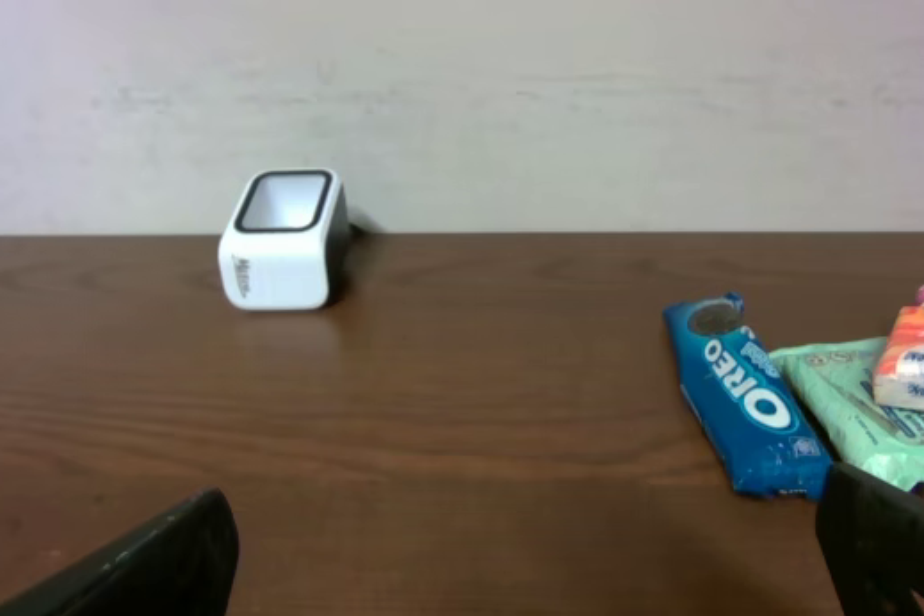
Is the blue packet near [743, 406] under 70 mm wide? True or false?
True.
which direction does the pale green packet near [910, 445] need to be dragged to reach the blue packet near [743, 406], right or left?
Left.
